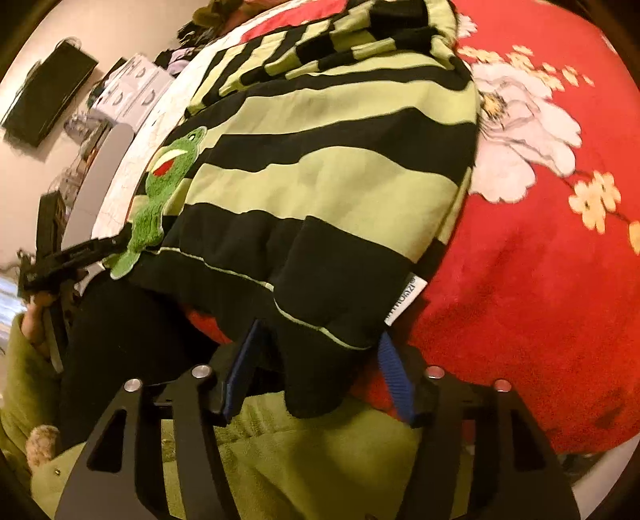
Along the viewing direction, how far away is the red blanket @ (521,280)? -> Around 0.083 m.
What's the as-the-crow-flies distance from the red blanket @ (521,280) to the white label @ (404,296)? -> Around 0.059 m.
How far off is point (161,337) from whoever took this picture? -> Around 0.180 m.
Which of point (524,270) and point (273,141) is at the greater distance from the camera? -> Point (273,141).
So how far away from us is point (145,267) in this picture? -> Around 0.212 m.
